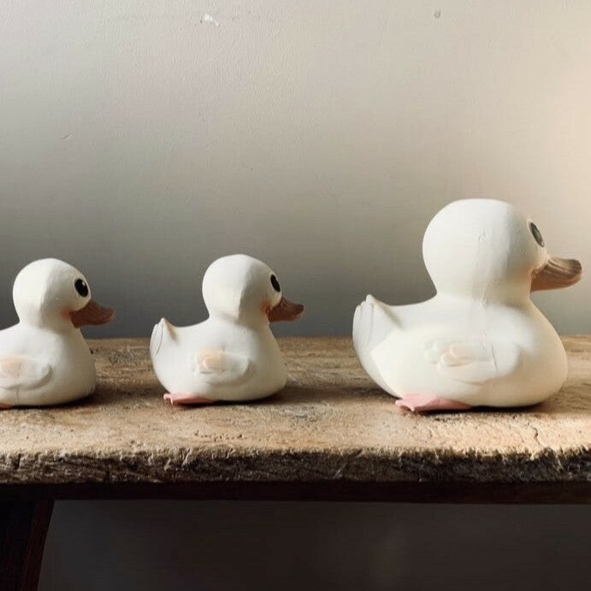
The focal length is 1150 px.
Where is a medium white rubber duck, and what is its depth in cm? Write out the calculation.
Location: (471, 317)
Opposite edges: (406, 406), (536, 227)
Span in the image = sqrt((536 - 406)^2 + (406 - 227)^2) = 221 px
True span: about 11.1 cm
Distance = focal length * true span / span in the image = 1150 * 11.1 / 221 = 57.8 cm
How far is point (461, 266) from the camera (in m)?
0.578
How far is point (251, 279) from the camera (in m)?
0.591
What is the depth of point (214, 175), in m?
0.767
